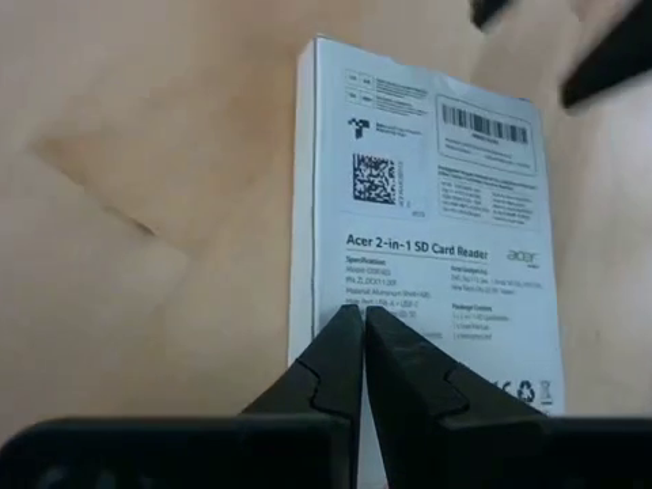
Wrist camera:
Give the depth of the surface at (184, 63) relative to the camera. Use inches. 4.0
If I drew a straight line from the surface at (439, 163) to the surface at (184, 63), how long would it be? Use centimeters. 7.0
